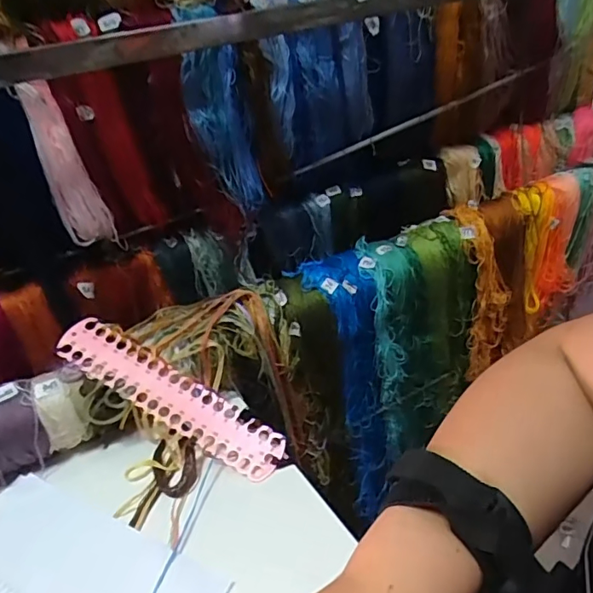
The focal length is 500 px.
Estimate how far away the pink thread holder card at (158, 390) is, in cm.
57.9
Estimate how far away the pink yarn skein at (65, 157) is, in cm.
62.9
